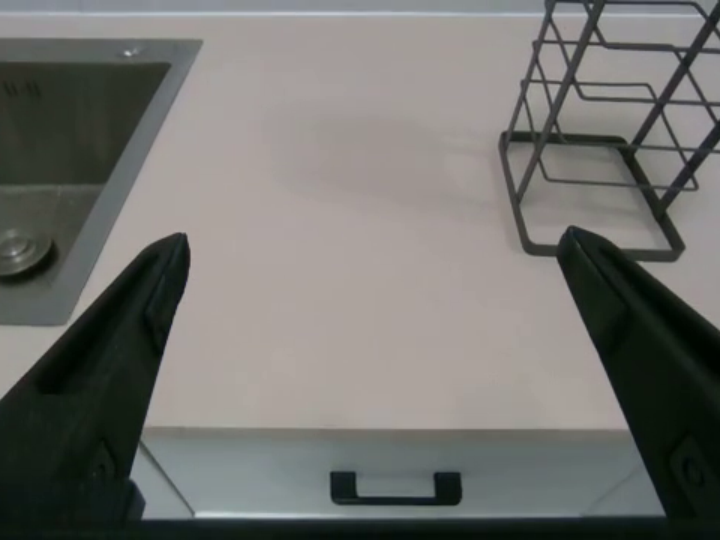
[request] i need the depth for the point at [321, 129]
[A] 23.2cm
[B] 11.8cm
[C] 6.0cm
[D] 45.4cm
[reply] D
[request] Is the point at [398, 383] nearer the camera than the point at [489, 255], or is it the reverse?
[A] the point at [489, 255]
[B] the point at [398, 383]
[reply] B
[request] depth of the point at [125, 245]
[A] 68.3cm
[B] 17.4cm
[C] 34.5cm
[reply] C
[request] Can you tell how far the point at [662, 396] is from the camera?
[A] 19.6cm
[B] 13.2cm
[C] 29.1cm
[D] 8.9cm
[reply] D
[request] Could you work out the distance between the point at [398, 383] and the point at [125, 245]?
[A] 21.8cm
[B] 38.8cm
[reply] A
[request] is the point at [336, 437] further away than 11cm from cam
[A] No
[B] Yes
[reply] B
